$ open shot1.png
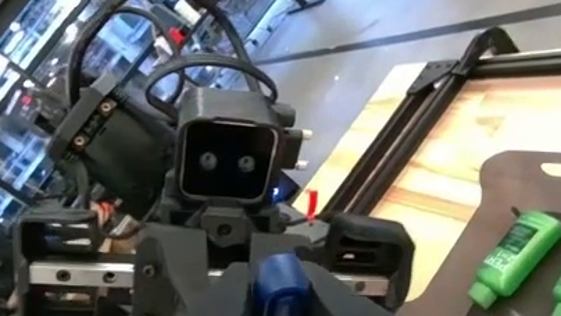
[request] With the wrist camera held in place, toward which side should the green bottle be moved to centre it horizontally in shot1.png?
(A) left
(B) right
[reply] (A) left
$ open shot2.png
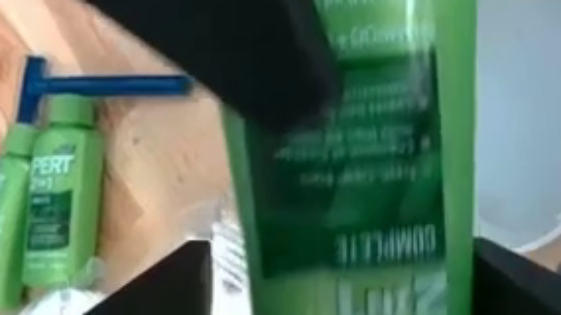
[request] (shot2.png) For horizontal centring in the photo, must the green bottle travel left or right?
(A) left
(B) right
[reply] (B) right
